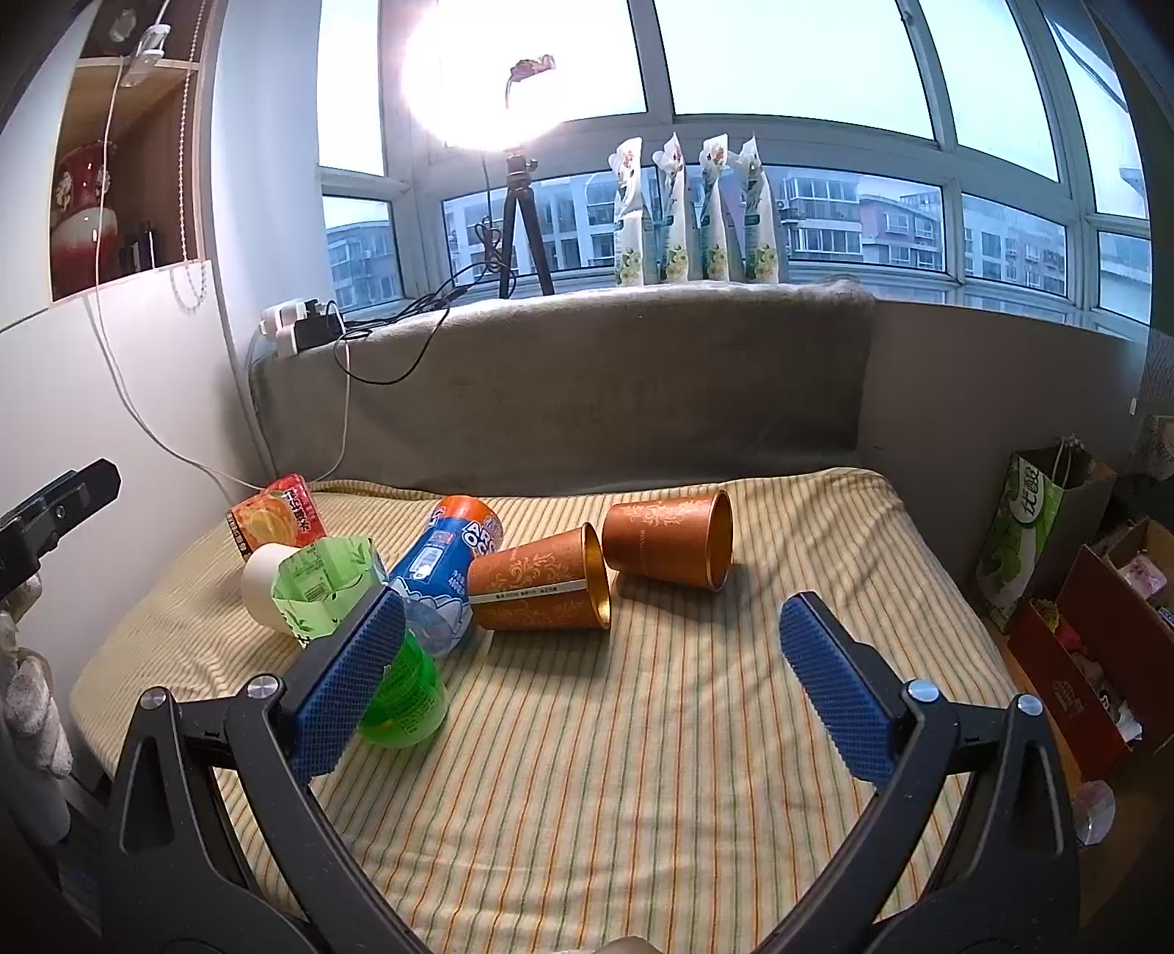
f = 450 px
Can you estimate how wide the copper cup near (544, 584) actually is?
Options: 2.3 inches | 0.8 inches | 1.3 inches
2.3 inches
